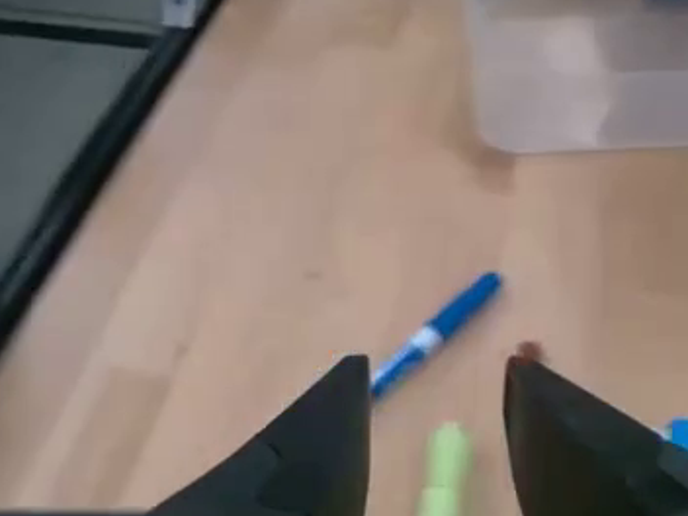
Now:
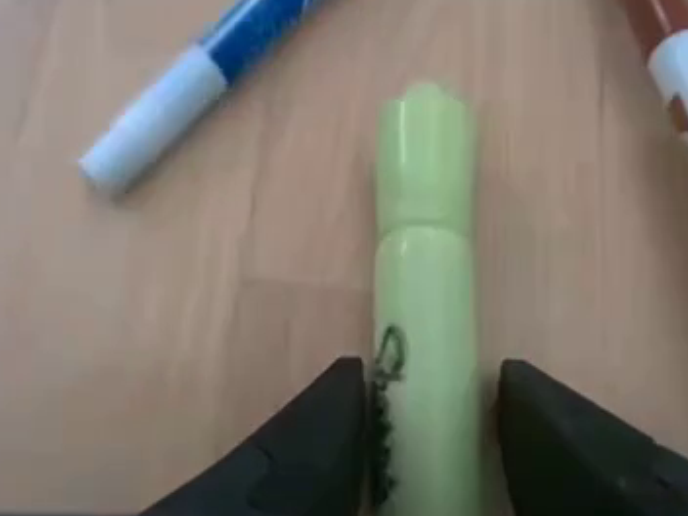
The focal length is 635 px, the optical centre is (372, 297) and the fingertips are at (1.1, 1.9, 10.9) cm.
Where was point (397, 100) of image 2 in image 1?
[437, 429]
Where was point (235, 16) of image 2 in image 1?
[382, 369]
